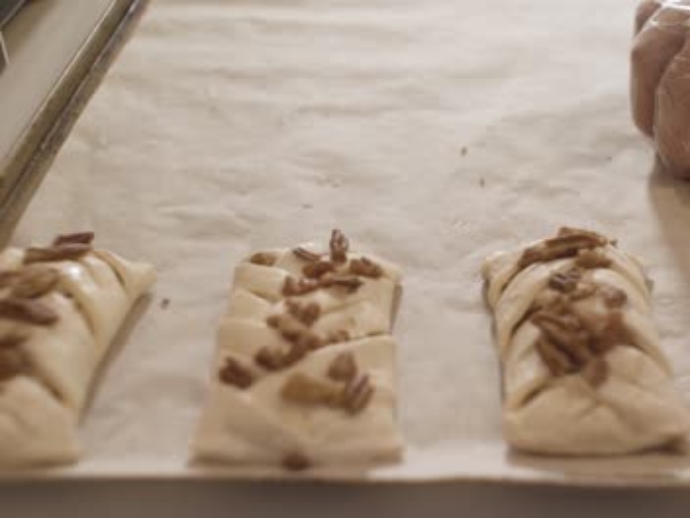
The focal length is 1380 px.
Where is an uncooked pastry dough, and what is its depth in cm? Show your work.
Pixel: (304, 363)
Edges: (269, 464), (340, 236)
Span in the image = √((340 − 269)² + (464 − 236)²) = 239 px
Physical span ≈ 8.8 cm
Distance = focal length × physical span ÷ span in the image = 1380 × 8.8 ÷ 239 = 50.8 cm
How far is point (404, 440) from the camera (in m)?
0.501
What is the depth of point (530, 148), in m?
0.656
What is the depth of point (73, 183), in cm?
62.1
